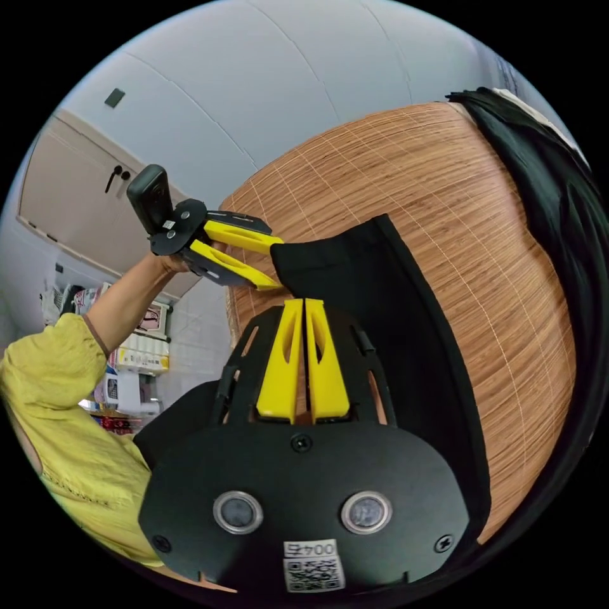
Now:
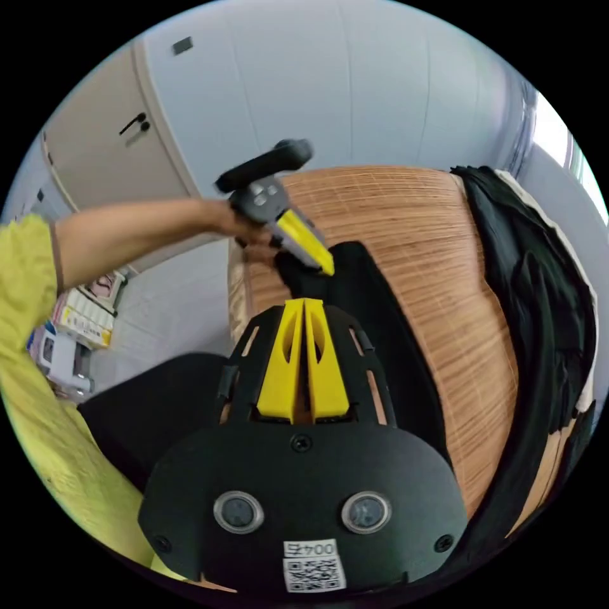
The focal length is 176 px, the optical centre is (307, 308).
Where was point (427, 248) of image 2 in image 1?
[441, 202]
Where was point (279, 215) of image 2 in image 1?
moved
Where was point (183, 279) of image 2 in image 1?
[219, 293]
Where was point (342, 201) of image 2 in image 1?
[320, 176]
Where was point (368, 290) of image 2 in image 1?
[356, 291]
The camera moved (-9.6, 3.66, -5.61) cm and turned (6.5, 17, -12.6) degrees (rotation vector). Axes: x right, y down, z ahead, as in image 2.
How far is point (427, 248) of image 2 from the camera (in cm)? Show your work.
Same point in image 1: (441, 202)
Lens distortion: too large to triangulate
Estimated depth ~ 30.9 cm
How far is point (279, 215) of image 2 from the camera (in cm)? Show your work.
Same point in image 1: it moved, so can't triangulate
Estimated depth ~ 21.7 cm
